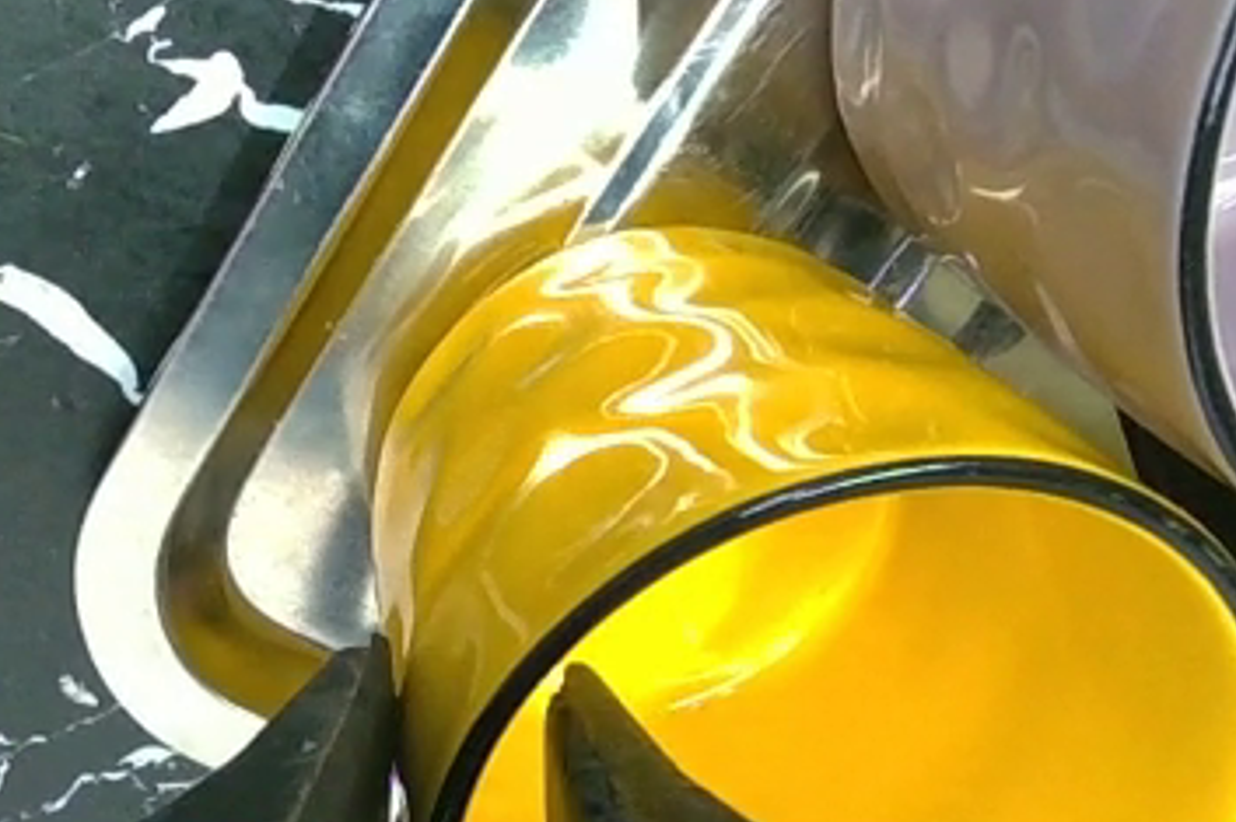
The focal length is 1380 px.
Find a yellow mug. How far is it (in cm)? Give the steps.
Position in the image: (674, 466)
Edges: (403, 729), (1156, 498)
Size in pixels = √((1156 - 403)² + (729 - 498)²) = 788 px
Physical size ≈ 7.1 cm
Distance = focal length × physical size / size in pixels = 1380 × 7.1 / 788 = 12.4 cm
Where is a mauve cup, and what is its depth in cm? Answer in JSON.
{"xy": [1234, 22], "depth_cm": 9.9}
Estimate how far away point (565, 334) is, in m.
0.148
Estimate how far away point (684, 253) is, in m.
0.162
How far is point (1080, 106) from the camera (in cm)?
11.8
